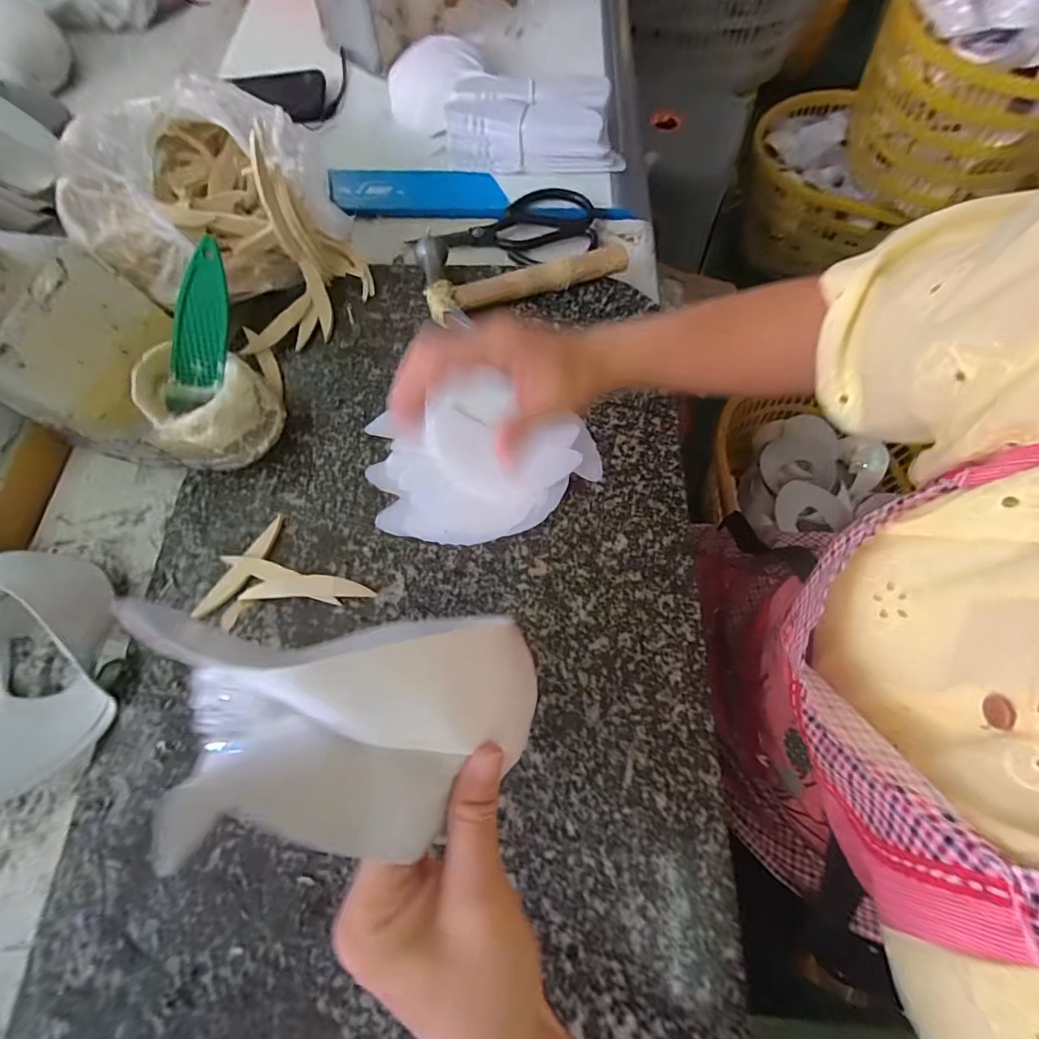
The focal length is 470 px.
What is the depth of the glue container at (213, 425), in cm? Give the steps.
Opposite edges: (133, 404), (285, 404)
True size ≈ 11.3 cm
Size in pixels = 285 - 133 = 152 px
Depth = focal length · true size / size in pixels = 470 · 11.3 / 152 = 34.9 cm
